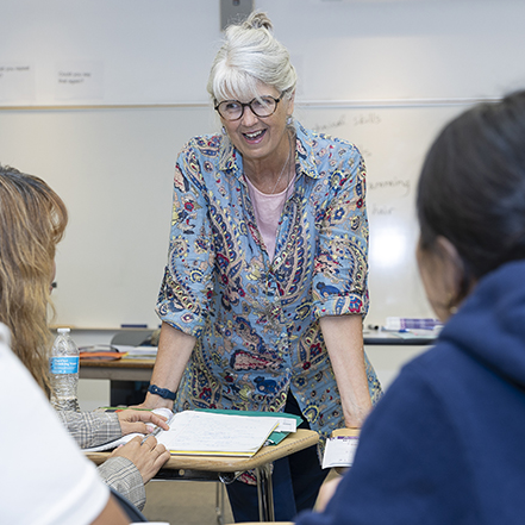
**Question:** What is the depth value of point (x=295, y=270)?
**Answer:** About 2.24 m

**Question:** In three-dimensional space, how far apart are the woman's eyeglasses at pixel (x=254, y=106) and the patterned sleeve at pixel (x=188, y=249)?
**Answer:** About 0.33 m

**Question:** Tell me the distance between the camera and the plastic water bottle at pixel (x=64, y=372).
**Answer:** About 2.32 m

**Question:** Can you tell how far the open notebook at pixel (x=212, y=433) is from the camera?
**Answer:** About 2.00 m

